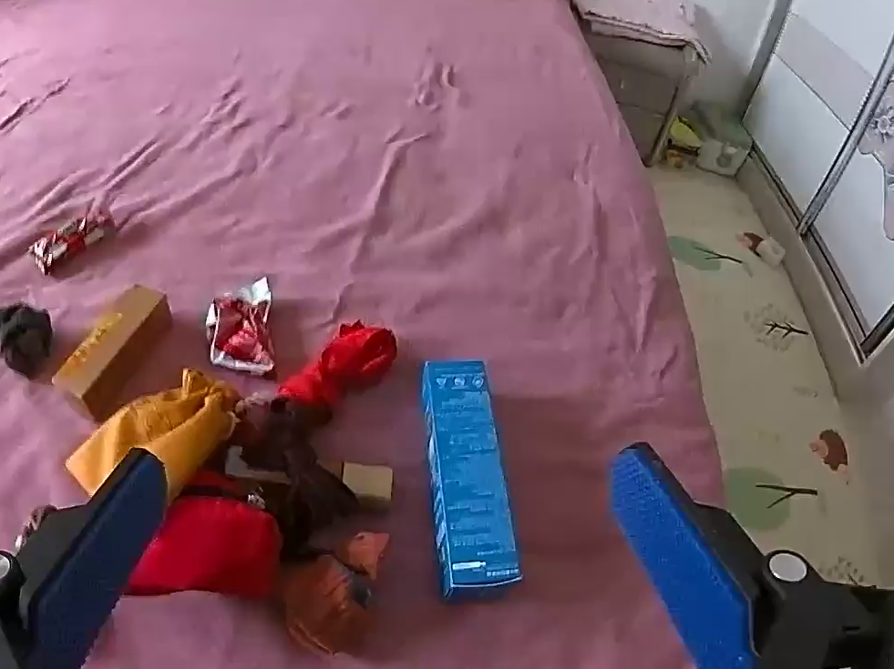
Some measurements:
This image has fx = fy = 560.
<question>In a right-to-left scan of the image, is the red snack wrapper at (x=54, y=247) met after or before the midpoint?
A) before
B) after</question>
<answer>B</answer>
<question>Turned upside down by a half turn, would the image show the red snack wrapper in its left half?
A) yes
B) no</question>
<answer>B</answer>
